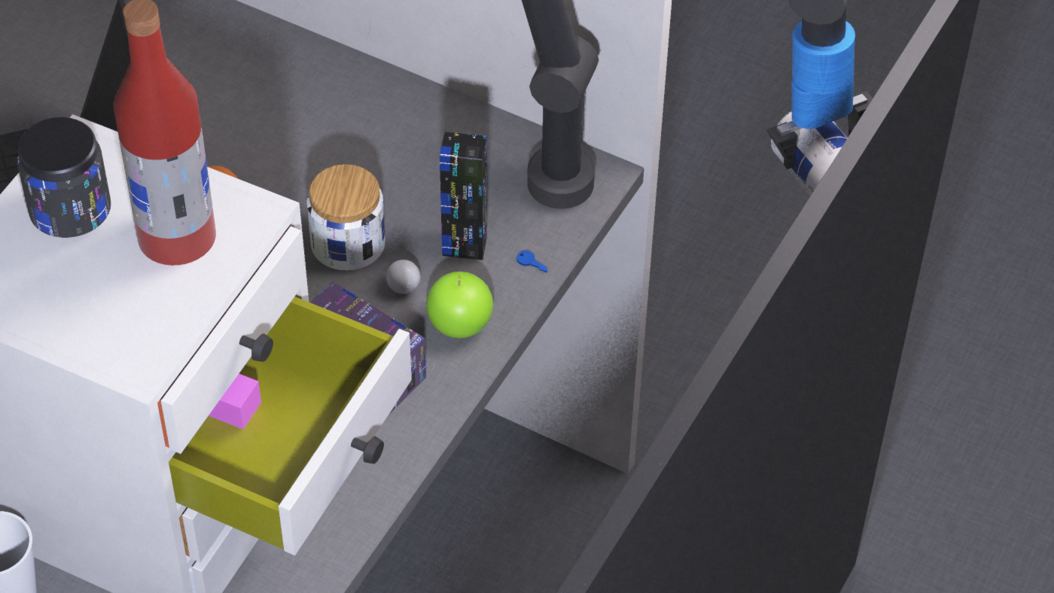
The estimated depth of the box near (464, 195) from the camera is 2.68m.
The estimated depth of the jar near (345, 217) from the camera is 2.68m.
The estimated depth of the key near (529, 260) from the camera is 2.76m.
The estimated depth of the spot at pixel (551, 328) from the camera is 3.21m.
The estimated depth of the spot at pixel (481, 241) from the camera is 2.74m.
